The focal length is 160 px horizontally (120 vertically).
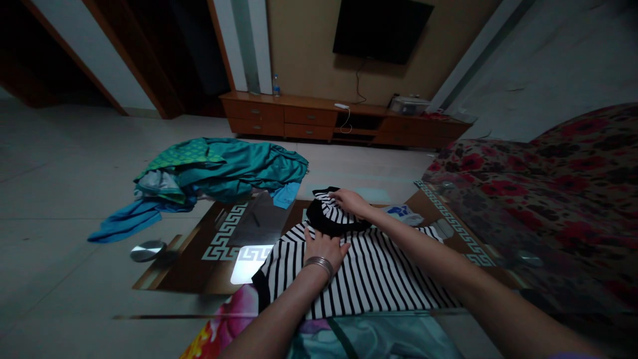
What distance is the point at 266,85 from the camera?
5.022 feet

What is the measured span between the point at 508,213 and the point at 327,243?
975 millimetres

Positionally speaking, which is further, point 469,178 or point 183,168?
point 469,178

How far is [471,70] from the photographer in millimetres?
1556

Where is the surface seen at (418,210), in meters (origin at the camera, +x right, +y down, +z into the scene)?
(0.504, 0.174, 0.807)

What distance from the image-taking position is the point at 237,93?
1531 millimetres

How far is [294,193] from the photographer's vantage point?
512 mm

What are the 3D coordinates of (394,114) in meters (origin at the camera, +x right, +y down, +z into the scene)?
(0.777, -0.985, 1.651)

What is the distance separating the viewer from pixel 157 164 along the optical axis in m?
0.358

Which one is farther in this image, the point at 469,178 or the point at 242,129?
the point at 242,129

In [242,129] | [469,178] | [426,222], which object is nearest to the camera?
[426,222]

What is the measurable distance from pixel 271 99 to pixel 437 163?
5.833 ft

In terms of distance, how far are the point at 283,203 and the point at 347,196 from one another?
0.197 metres

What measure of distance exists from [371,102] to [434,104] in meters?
0.775

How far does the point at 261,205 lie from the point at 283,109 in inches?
47.63

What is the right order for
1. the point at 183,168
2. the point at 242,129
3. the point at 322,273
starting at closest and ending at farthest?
1. the point at 322,273
2. the point at 183,168
3. the point at 242,129

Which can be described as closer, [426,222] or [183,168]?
[183,168]

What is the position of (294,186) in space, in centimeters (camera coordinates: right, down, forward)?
(-9.4, 0.6, 53.5)

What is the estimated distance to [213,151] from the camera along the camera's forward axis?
400 millimetres

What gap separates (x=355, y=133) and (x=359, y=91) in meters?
0.594

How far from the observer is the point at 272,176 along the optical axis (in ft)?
1.598

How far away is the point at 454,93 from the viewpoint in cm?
171.7

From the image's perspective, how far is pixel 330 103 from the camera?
162.6cm
